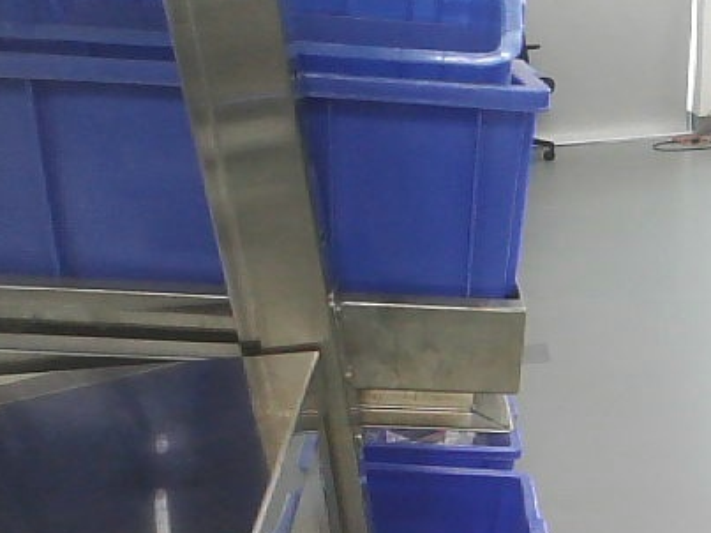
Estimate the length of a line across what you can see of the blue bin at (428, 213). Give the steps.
True span ≈ 15.1 cm
Edge pixels: (422, 81), (433, 294)
Apparent span = sqrt((433 - 422)^2 + (294 - 81)^2) = 213 px
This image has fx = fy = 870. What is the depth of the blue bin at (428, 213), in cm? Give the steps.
Distance from the camera = focal length * true span / apparent span = 870 * 15.1 / 213 = 61.7 cm
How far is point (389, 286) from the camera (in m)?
0.647
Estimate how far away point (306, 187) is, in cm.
53.4
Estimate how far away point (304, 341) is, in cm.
58.0
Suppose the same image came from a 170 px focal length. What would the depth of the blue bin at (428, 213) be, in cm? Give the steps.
Distance from the camera = focal length * true span / apparent span = 170 * 15.1 / 213 = 12.1 cm
